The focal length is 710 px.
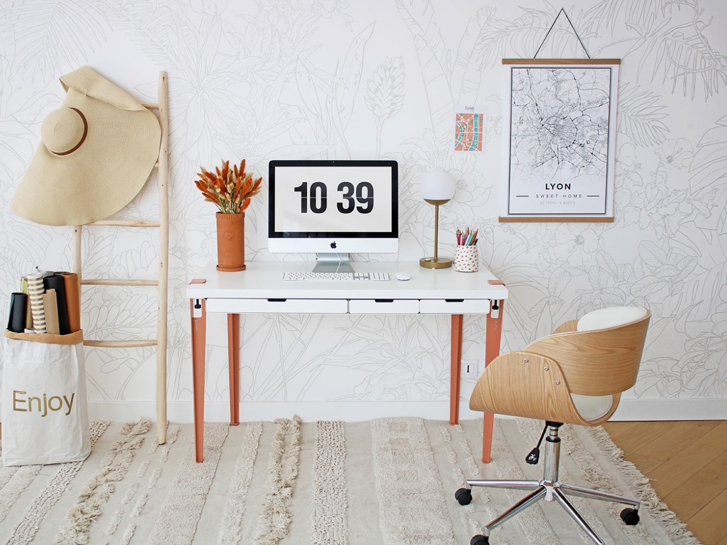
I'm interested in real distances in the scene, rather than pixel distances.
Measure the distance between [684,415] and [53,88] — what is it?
10.7ft

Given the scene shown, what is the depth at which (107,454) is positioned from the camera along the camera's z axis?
292 centimetres

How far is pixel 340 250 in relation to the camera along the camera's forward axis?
10.1 ft

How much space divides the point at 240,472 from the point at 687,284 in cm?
219

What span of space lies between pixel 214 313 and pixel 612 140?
1.95 meters

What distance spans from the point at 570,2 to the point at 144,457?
8.68ft

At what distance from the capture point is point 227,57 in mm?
3057

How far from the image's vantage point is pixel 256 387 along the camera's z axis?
3301mm

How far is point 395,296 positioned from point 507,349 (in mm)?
897

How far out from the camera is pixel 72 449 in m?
2.83

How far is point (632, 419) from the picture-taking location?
3.41m

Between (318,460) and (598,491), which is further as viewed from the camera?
(318,460)

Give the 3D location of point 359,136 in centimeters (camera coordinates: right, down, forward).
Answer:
(-2, -60, 314)

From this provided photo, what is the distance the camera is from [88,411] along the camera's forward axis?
326cm

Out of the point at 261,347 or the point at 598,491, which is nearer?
the point at 598,491

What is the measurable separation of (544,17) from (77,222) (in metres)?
2.20

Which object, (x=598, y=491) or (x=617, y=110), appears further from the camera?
(x=617, y=110)

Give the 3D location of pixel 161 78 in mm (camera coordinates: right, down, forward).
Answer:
(-864, -834, 3015)

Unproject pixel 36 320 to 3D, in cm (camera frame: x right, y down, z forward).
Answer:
(-129, 19, 275)

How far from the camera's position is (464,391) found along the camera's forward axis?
336cm

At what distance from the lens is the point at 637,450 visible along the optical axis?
3082 mm
